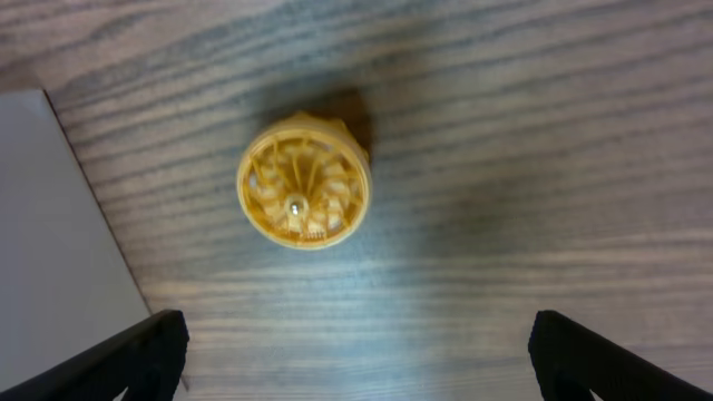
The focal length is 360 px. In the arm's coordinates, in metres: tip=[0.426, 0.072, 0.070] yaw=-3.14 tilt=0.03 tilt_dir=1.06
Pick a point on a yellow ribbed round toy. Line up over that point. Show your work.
Yellow ribbed round toy: at (303, 185)
Going straight down, the gripper lands at: (355, 231)
Gap right in the picture ≈ -0.019 m
Gap up in the picture ≈ 0.022 m
Picture right, in the arm's axes = (cos(yaw), sin(yaw)) = (cos(-3.14), sin(-3.14)) = (-1.000, -0.002)
Picture up, in the arm's axes = (-sin(yaw), cos(yaw)) = (0.002, -1.000)
Move = gap right × picture right + gap up × picture up = -0.019 × (-1.000, -0.002) + 0.022 × (0.002, -1.000) = (0.019, -0.022) m
New position = tip + move = (0.426, 0.072) + (0.019, -0.022) = (0.445, 0.050) m
Length of the move = √(0.019² + (-0.022)²) = 0.029 m
Lined up to begin with (within 0.02 m)? 0.029 ≥ 0.02, so no
